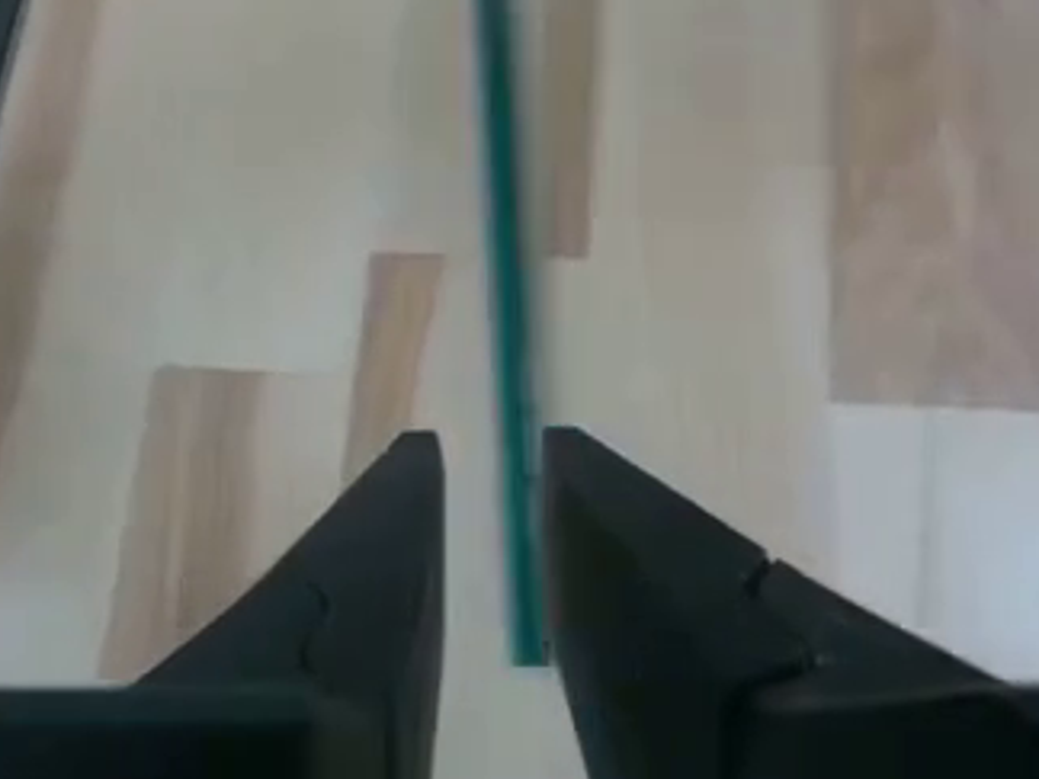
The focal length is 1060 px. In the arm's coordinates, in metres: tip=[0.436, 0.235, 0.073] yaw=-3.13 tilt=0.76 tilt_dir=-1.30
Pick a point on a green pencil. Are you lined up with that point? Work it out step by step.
Green pencil: at (511, 312)
Going straight down, the gripper lands at: (556, 559)
Offset right in the image ≈ -0.006 m
Offset up in the image ≈ 0.048 m
Image right, in the arm's axes = (cos(yaw), sin(yaw)) = (cos(-3.13), sin(-3.13)) = (-1.000, -0.012)
Image up, in the arm's axes = (-sin(yaw), cos(yaw)) = (0.012, -1.000)
Move = offset right × image right + offset up × image up = -0.006 × (-1.000, -0.012) + 0.048 × (0.012, -1.000) = (0.007, -0.048) m
New position = tip + move = (0.436, 0.235) + (0.007, -0.048) = (0.443, 0.187) m
Length of the move = √(0.007² + (-0.048)²) = 0.049 m
Lined up (within 0.02 m)? 0.049 ≥ 0.02, so no
